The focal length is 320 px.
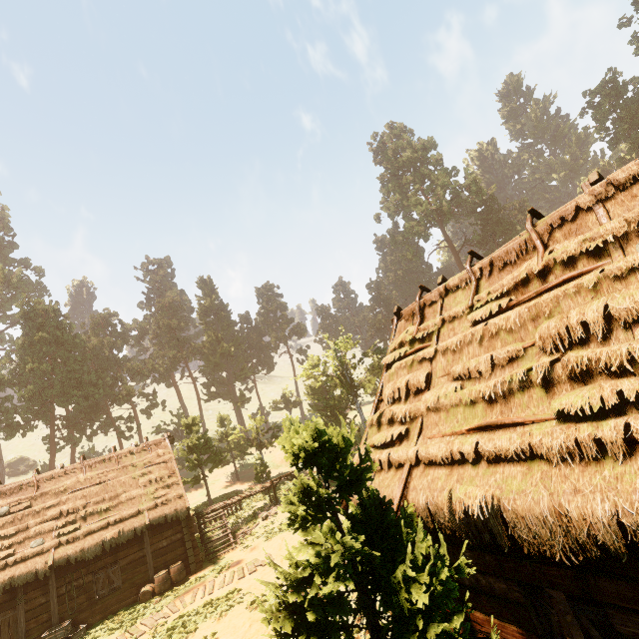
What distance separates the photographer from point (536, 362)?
5391 millimetres

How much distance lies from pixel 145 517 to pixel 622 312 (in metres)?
21.9

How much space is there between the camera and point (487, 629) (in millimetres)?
5441

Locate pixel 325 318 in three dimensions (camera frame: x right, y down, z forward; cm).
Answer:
(146, -34, 7181)

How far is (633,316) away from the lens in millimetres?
4398

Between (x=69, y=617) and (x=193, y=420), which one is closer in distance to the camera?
(x=69, y=617)

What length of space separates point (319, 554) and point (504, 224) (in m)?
59.9

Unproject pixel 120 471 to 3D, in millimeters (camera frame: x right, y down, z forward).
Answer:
(-12586, 9621, 20188)

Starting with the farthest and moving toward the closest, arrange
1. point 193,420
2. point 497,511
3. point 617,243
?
point 193,420 → point 617,243 → point 497,511

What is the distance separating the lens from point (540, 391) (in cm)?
504

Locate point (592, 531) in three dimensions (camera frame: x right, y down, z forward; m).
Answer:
(3.12, 2.42, 3.65)

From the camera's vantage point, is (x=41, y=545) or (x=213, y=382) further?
(x=213, y=382)

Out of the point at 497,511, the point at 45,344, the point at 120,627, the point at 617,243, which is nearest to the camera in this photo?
the point at 497,511

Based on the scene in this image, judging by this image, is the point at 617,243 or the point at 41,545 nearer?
the point at 617,243

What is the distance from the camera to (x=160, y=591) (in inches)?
626

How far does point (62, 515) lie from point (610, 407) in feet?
78.9

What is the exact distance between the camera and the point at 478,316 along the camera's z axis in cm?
718

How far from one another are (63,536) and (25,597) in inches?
94.2

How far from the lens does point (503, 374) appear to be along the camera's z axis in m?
5.91

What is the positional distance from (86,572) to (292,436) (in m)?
19.2

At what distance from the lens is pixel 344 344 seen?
125 ft

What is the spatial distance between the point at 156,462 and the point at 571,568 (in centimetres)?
2276

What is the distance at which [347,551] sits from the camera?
375 cm
